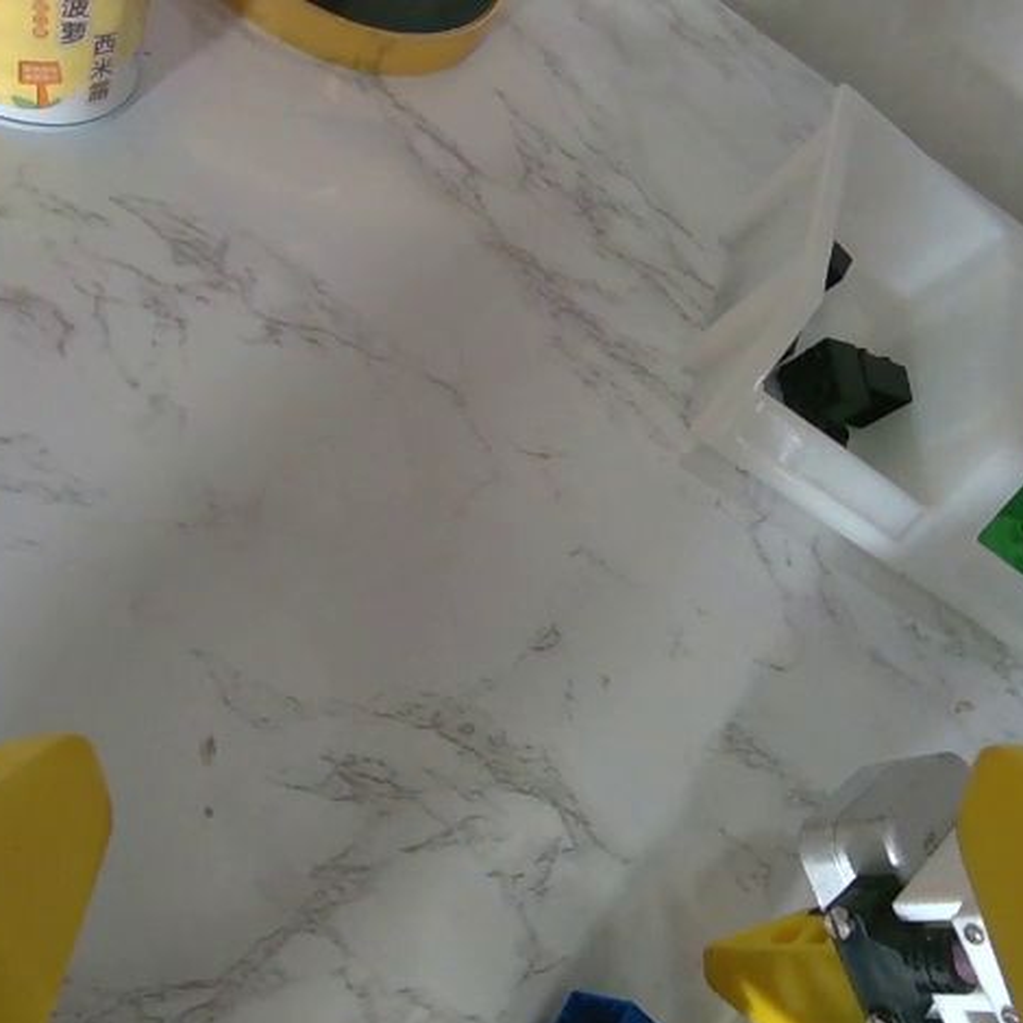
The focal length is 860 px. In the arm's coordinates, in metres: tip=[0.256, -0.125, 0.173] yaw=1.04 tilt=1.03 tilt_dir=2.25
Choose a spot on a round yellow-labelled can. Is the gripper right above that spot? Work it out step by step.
Round yellow-labelled can: pixel (44, 64)
Going straight down, the gripper lands at: (218, 841)
Offset right in the image ≈ -0.088 m
Offset up in the image ≈ 0.209 m
Image right, in the arm's axes = (cos(yaw), sin(yaw)) = (cos(1.04), sin(1.04)) = (0.506, 0.862)
Image up, in the arm's axes = (-sin(yaw), cos(yaw)) = (-0.862, 0.506)
Move = offset right * image right + offset up * image up = -0.088 * (0.506, 0.862) + 0.209 * (-0.862, 0.506) = (-0.225, 0.030) m
Target = tip + move = (0.256, -0.125) + (-0.225, 0.030) = (0.031, -0.095) m
Length of the move = sqrt((-0.225)^2 + 0.030^2) = 0.227 m
Lined up (within 0.02 m)? 0.227 >= 0.02, so no
